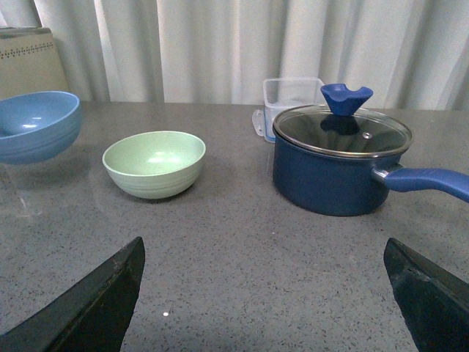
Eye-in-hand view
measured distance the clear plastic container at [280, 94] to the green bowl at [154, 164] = 0.412 m.
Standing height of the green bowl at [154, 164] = 0.056 m.
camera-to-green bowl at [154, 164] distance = 0.448 m.
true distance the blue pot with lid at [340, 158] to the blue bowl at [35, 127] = 0.449 m.
